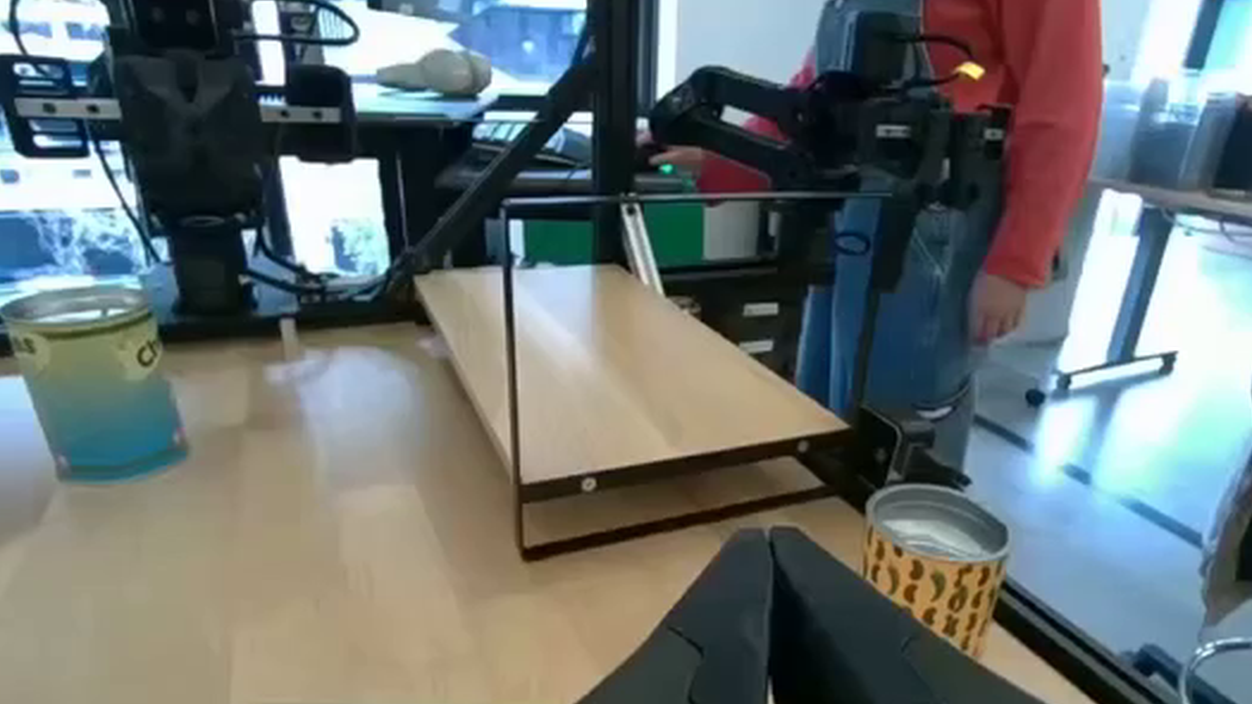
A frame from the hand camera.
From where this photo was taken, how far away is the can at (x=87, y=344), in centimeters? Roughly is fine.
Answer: 41 cm
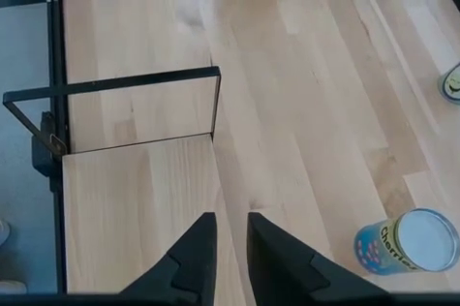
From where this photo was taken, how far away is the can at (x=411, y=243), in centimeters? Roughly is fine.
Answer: 33 cm
